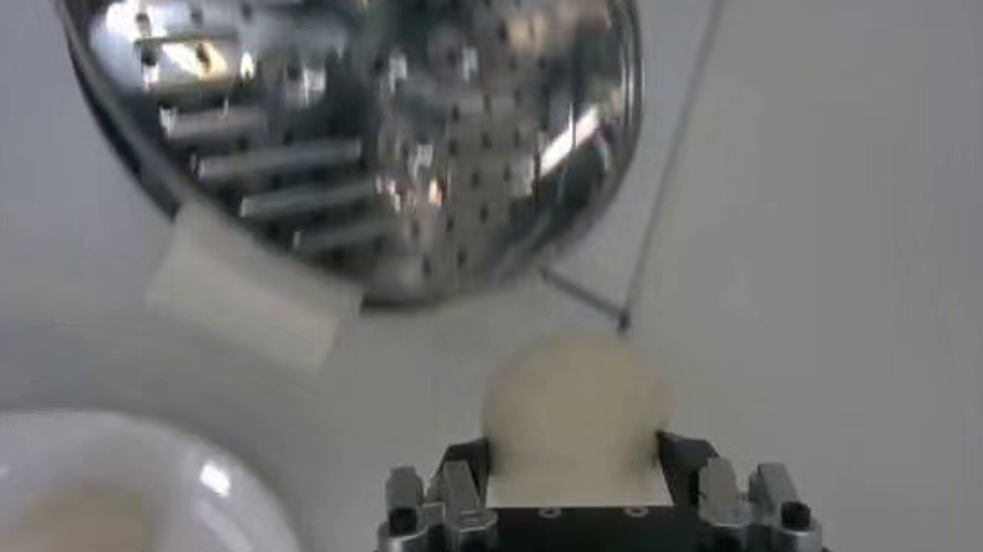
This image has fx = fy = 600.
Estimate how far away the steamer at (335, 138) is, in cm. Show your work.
Real span ≈ 28.1 cm
Edges: (109, 138), (636, 138)
Apparent span = 636 - 109 = 527 px
Depth = focal length × real span / apparent span = 600 × 28.1 / 527 = 32.0 cm
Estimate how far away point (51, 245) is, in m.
0.386
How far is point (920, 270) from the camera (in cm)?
90.0
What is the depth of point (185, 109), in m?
0.301
